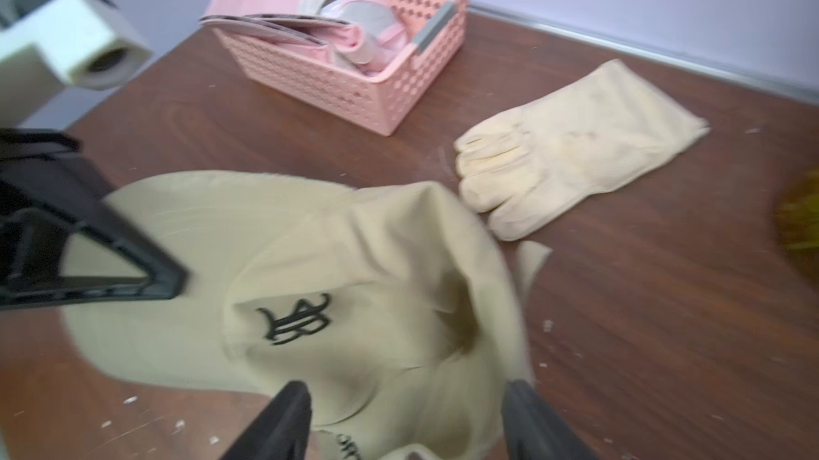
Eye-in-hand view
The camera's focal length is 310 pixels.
How far are the gripper fingertips from the pink basket at (367, 87) in cm?
29.4 cm
